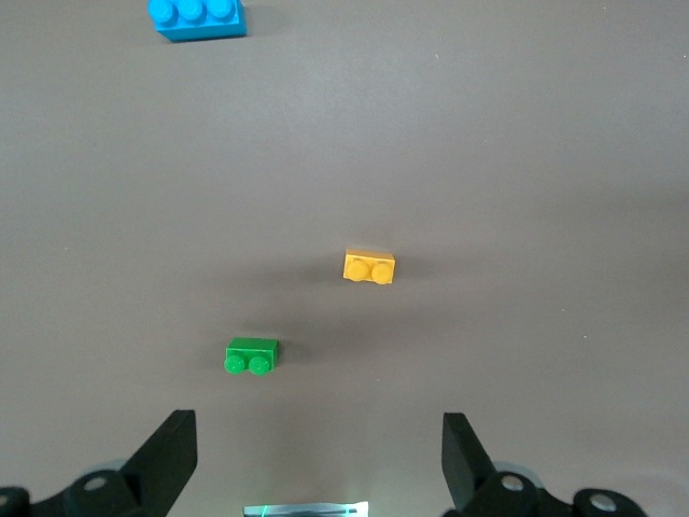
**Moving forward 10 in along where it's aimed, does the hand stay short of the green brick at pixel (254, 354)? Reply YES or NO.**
YES.

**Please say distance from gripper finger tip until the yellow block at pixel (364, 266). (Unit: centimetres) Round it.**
About 35 cm.

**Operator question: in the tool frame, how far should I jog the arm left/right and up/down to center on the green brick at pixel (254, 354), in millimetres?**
113 mm left / 92 mm down.

